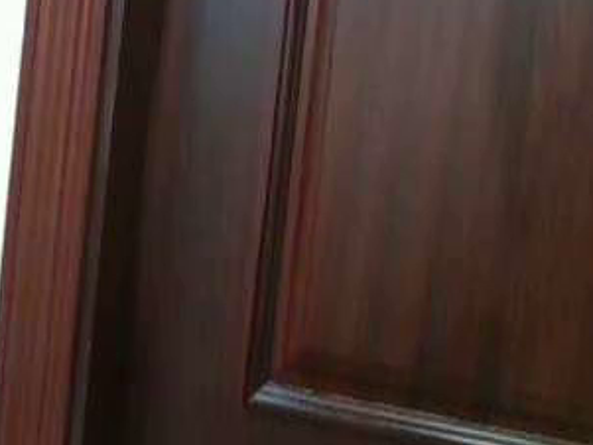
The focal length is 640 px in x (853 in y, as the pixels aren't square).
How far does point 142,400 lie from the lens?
56.8 centimetres

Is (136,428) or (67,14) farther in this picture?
(136,428)

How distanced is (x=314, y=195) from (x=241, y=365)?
0.132m

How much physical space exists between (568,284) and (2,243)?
47.0 cm

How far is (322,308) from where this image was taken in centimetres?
57.7

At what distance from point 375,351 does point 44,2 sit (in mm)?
353

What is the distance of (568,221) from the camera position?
22.70 inches

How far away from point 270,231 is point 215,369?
10.7 cm

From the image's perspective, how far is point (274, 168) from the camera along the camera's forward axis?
585mm

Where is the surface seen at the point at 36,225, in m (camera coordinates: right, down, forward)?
(-0.202, 0.001, 0.478)

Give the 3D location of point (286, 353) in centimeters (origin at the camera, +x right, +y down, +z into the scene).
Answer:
(-0.9, 8.9, 57.4)

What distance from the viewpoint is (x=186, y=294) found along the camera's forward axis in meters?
0.577

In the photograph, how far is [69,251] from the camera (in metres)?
0.477

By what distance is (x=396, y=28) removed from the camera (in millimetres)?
593

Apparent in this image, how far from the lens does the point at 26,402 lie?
46.6cm

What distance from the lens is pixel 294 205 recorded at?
584 mm

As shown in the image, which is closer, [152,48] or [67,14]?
[67,14]

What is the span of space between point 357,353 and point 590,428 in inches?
7.82

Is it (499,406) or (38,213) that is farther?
(499,406)

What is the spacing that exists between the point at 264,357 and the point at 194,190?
13.2 cm

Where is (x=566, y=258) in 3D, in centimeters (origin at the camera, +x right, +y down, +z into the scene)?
(22.9, 2.5, 57.5)
